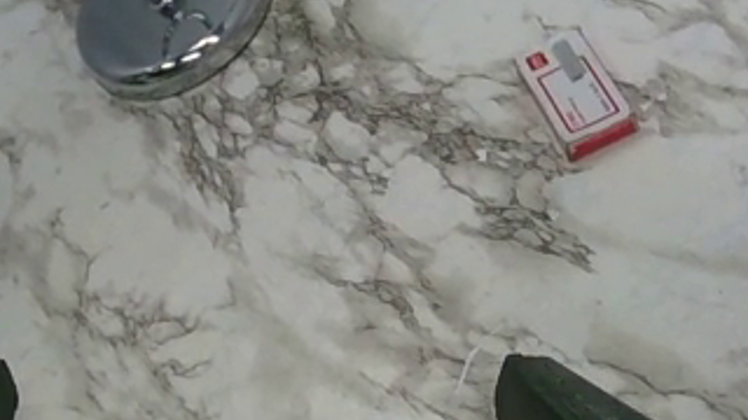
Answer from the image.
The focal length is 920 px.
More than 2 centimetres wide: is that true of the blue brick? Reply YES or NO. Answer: Not found.
